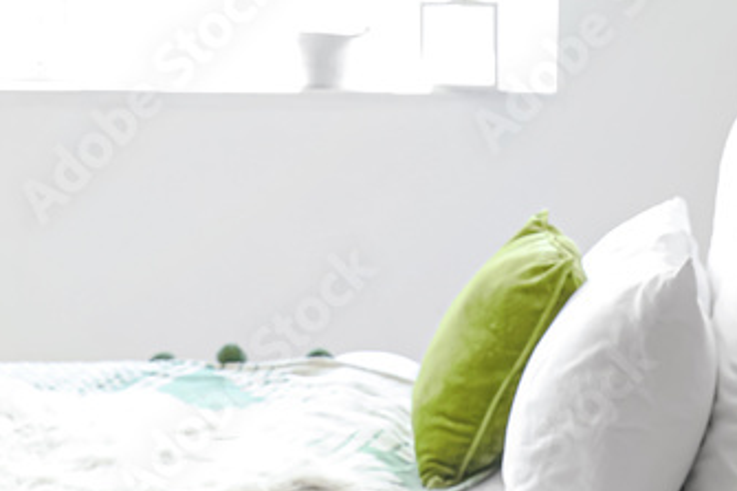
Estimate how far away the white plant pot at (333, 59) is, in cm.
400.0
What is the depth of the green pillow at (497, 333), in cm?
245.1
